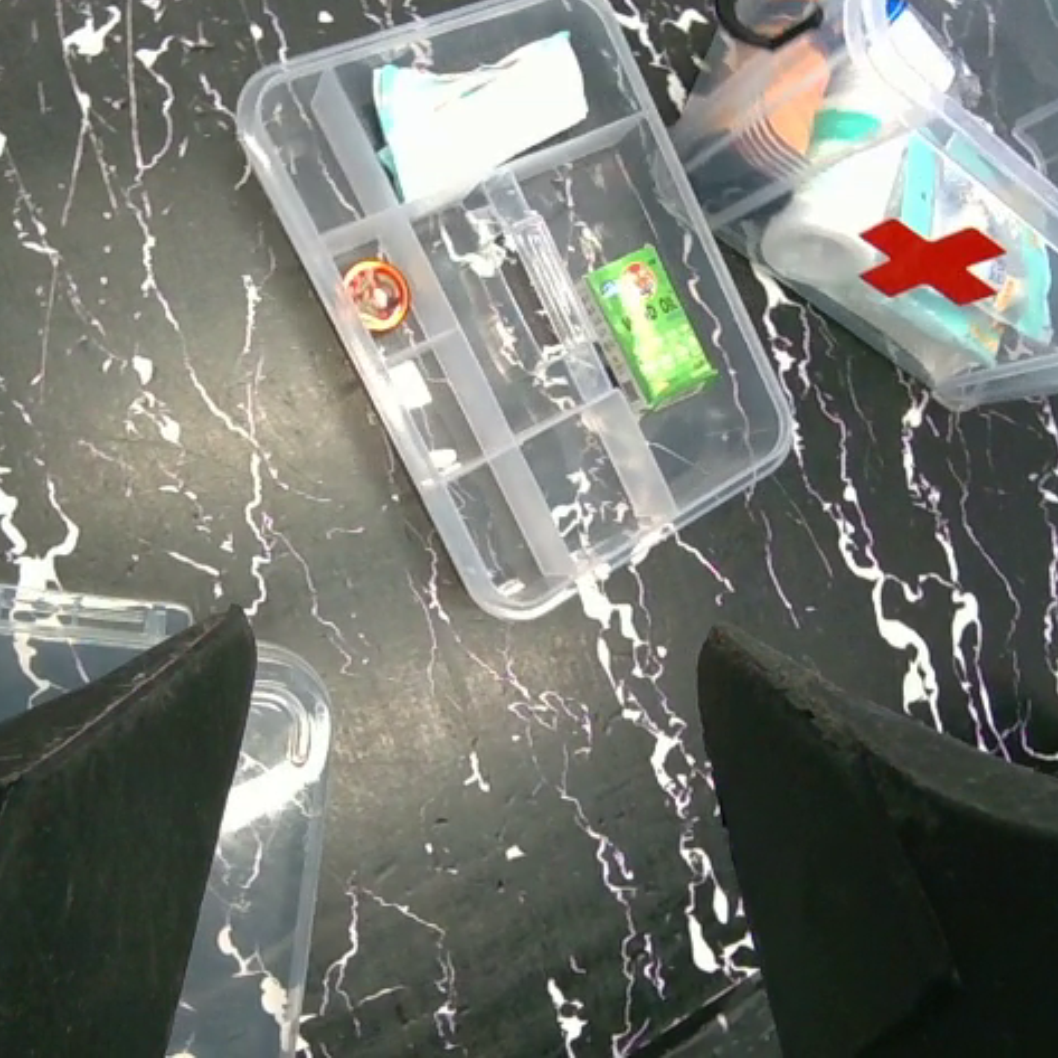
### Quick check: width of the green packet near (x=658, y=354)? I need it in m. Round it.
~0.03 m

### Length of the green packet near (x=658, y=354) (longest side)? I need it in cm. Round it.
~6 cm

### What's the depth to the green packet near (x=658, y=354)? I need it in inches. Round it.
~14 in

